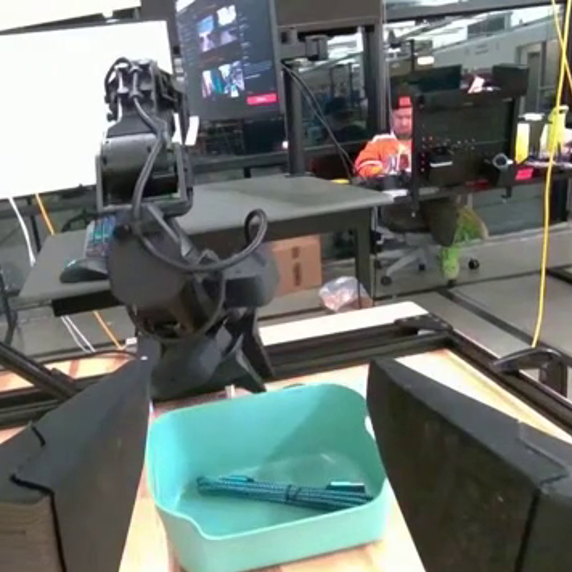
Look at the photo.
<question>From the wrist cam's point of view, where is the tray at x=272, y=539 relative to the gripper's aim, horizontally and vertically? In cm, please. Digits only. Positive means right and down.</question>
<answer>[3.0, 25.1]</answer>
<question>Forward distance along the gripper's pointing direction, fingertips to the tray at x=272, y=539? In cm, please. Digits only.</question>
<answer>19.6</answer>
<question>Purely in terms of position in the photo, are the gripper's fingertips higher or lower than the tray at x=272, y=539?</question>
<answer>higher</answer>
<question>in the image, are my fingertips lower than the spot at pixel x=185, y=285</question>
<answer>yes</answer>
